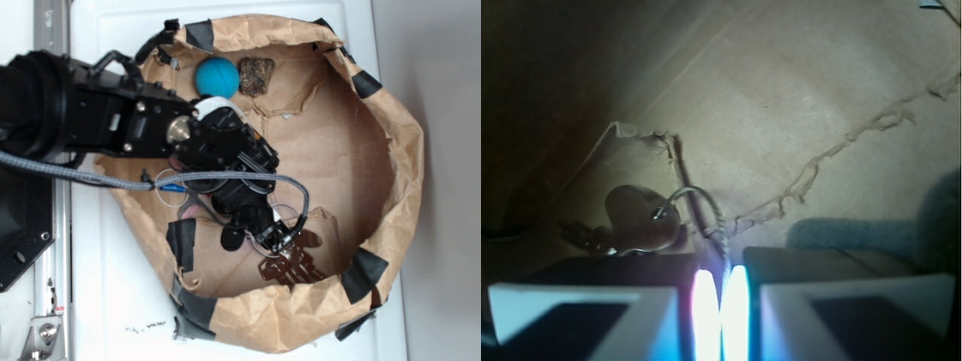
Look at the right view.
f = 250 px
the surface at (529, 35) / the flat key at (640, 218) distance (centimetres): 7.7
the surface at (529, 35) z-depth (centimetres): 8.0
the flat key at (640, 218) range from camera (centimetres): 9.3
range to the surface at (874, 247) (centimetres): 6.4
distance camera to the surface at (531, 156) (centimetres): 10.7
